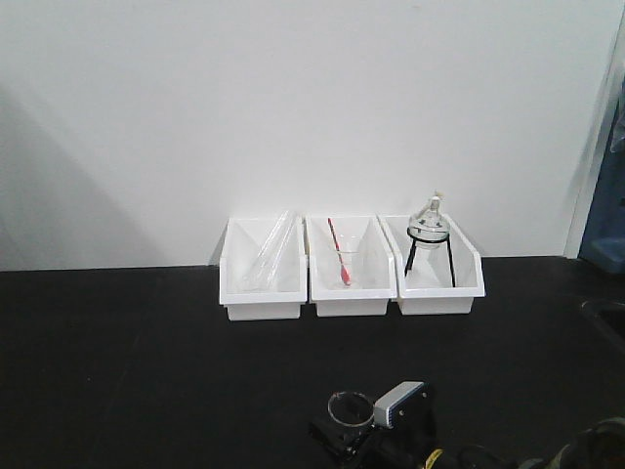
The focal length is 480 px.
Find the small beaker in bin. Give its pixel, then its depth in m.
(351, 262), 0.998 m
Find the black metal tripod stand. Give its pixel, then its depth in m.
(412, 249), 1.050 m
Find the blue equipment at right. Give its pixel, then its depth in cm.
(603, 243), 105.5 cm
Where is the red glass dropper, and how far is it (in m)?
(345, 275), 0.988 m
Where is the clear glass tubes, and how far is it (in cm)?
(260, 273), 101.1 cm
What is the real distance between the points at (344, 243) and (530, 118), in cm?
46.2
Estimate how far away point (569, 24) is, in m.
0.901
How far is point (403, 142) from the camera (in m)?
0.982
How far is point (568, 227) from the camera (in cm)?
108.1
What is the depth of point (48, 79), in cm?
89.0
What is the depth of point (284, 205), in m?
1.019
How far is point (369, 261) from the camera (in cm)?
104.9
